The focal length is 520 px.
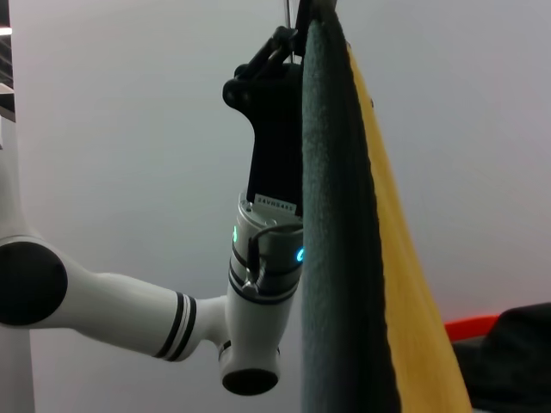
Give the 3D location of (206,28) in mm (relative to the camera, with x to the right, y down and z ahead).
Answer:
(-100, -238, 697)

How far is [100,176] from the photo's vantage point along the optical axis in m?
0.693

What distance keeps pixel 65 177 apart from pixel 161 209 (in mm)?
133

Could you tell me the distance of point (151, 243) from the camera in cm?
68.7

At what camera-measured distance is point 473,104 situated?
68.1 cm

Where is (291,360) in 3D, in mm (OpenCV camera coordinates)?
(13, 197, 678)

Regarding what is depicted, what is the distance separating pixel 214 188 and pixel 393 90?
267 mm

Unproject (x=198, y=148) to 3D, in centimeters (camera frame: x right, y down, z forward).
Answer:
(-11.0, -7.9, 69.1)

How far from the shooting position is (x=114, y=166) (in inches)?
27.28

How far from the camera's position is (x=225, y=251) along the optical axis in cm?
68.4

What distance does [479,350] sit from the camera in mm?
502

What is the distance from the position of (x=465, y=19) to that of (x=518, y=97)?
0.123 meters

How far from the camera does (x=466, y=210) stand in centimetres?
67.7

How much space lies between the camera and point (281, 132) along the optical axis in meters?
0.307

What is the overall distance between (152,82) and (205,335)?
1.266 ft

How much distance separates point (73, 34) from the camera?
0.704m

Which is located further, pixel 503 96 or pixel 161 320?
pixel 503 96

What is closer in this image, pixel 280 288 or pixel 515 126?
pixel 280 288

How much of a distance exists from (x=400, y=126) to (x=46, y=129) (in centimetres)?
46.9

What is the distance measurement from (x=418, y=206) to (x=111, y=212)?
0.403m

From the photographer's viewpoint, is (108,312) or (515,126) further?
(515,126)
